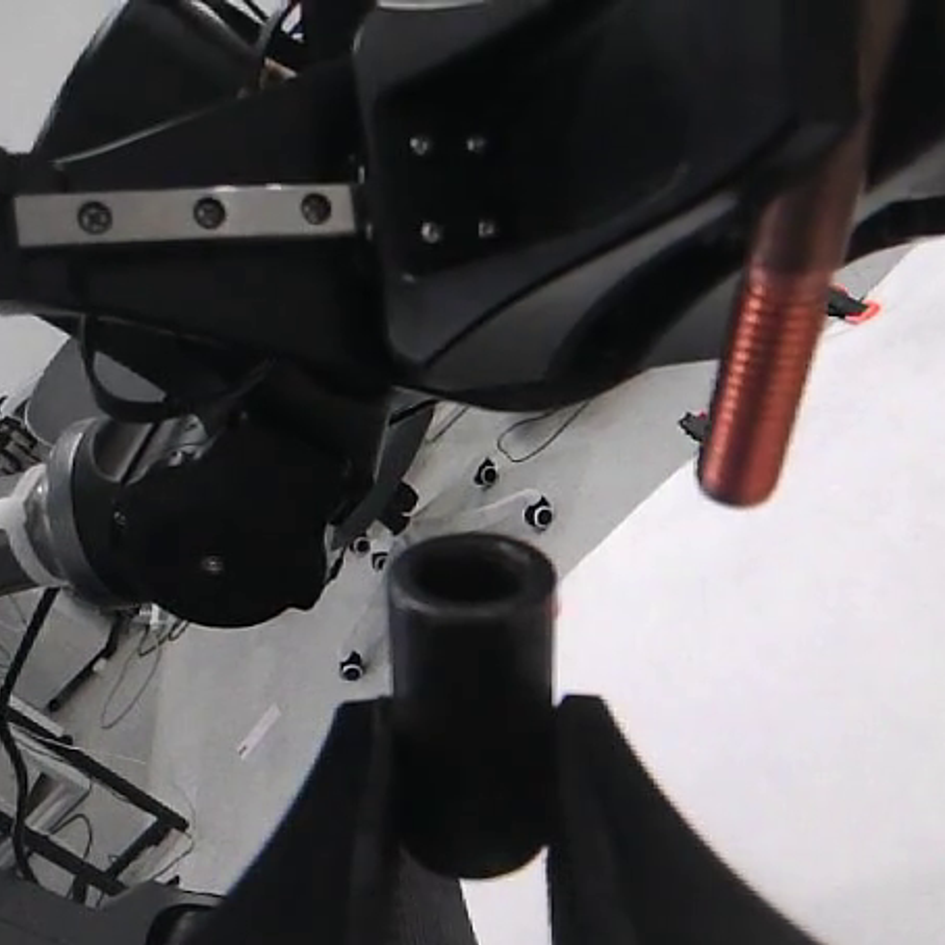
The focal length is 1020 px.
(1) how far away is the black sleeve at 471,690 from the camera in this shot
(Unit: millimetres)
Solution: 100 mm.
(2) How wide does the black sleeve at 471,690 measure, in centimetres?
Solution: 1.6 cm.
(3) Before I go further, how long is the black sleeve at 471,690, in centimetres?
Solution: 3.5 cm.
